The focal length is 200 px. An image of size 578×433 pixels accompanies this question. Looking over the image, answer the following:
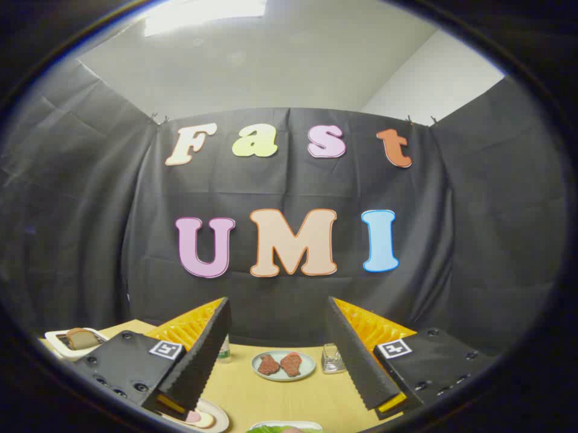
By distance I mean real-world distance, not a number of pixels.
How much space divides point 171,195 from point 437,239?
4.170ft

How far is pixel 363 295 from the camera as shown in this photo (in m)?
0.70

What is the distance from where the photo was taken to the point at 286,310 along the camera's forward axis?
705mm

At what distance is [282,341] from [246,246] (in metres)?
0.50

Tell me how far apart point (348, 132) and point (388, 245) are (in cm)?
62.3

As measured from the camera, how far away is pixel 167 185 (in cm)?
83.4

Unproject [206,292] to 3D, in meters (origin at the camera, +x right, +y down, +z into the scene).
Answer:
(-0.349, 0.369, 0.729)

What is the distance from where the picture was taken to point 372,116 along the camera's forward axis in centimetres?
87.0

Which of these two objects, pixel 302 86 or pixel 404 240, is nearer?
pixel 404 240

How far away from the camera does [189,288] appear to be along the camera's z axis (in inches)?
28.92

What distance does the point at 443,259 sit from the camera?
67.9 centimetres

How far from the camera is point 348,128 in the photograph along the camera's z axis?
2.802 feet

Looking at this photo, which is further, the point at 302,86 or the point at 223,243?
the point at 302,86

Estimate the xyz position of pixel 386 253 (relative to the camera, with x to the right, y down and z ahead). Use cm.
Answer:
(40.0, 16.9, 72.3)

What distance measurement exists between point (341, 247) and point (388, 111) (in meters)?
1.50

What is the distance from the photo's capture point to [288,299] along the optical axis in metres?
0.71

